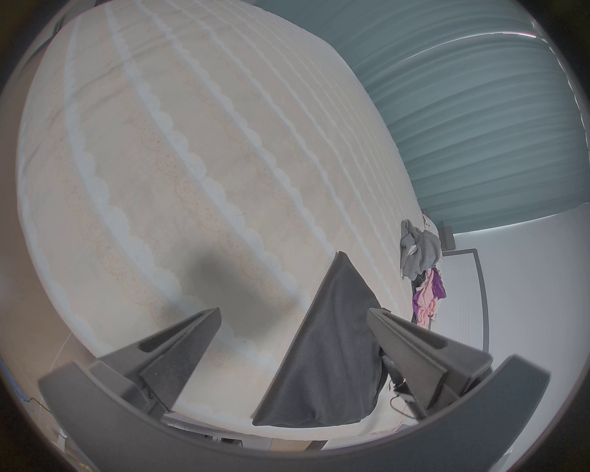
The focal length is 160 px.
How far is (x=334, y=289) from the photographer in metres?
0.19

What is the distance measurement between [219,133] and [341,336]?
0.933 ft

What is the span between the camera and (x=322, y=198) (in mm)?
221

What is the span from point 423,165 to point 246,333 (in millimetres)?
1702

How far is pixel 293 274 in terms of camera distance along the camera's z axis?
0.556 feet

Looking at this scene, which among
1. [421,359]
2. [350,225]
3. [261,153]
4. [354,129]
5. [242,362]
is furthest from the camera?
[354,129]

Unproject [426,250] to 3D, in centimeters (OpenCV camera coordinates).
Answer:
(42.1, 4.6, 41.9)

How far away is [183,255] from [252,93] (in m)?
0.22

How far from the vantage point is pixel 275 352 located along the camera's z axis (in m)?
0.14

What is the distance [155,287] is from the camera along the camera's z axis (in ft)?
0.28

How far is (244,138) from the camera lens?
15.3cm

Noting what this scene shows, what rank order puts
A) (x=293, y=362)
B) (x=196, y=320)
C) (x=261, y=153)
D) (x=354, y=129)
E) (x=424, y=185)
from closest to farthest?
(x=196, y=320) → (x=293, y=362) → (x=261, y=153) → (x=354, y=129) → (x=424, y=185)

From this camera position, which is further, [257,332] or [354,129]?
[354,129]

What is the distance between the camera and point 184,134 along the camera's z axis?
4.38 inches

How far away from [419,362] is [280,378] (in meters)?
0.14

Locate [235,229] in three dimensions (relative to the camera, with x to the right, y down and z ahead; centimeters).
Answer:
(-5.2, -0.6, 13.6)

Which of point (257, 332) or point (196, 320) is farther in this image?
point (257, 332)

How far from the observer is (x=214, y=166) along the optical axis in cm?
13.0

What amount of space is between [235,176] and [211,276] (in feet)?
0.31

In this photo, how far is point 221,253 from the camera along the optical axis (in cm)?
12.4

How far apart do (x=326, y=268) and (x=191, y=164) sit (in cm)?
19.0

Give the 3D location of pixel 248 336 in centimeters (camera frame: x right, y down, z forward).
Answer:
(-4.1, 9.0, 12.5)

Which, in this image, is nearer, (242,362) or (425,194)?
(242,362)
